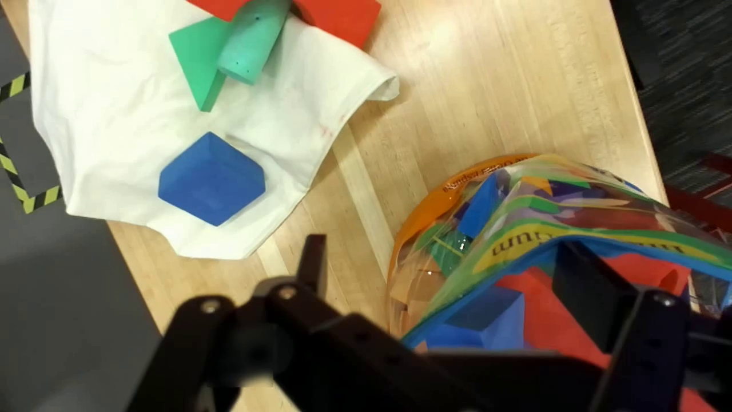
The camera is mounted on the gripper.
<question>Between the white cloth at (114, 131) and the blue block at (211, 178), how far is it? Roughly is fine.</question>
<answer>Around 0.11m</answer>
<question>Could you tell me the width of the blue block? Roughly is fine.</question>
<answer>Around 0.08m</answer>
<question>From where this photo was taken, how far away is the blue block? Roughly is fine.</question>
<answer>Around 0.41m</answer>
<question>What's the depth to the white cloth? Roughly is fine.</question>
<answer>Around 0.42m</answer>
